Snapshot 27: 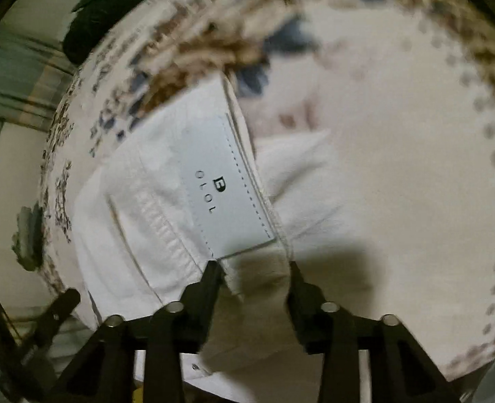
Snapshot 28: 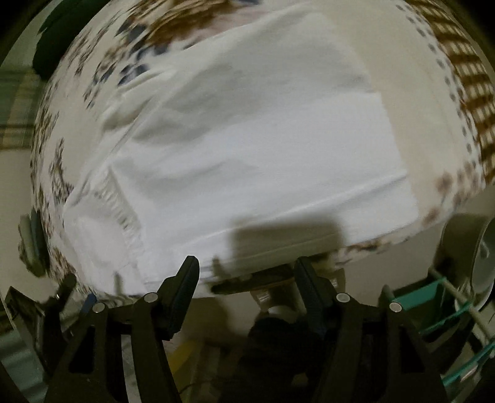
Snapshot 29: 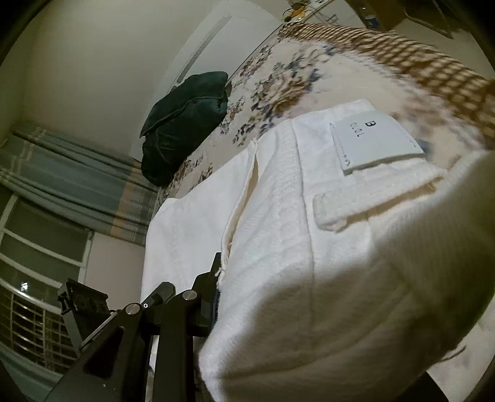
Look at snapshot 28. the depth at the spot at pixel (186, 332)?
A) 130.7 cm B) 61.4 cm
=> B)
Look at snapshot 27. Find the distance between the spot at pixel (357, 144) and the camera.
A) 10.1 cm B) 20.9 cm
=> A)
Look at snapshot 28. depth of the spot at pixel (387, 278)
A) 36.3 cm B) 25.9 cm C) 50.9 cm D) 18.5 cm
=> A)
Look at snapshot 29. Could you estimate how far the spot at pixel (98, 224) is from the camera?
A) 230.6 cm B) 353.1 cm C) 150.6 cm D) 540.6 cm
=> C)
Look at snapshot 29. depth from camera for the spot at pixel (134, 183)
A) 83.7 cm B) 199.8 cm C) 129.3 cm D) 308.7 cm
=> B)
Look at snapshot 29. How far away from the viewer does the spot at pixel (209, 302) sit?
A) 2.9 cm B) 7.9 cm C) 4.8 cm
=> B)
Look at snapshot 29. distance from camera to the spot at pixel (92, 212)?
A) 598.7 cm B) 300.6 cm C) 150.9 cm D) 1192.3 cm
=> C)
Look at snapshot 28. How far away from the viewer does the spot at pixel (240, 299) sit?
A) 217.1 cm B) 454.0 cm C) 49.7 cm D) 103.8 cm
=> C)
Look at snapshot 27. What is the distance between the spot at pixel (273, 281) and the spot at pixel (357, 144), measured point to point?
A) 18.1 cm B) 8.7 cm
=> B)
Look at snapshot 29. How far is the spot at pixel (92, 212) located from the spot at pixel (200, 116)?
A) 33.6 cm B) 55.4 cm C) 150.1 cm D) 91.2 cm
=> C)
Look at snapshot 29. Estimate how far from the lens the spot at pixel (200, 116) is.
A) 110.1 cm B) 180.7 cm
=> A)
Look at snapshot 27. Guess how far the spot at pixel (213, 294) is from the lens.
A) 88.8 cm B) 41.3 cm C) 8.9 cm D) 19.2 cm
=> C)
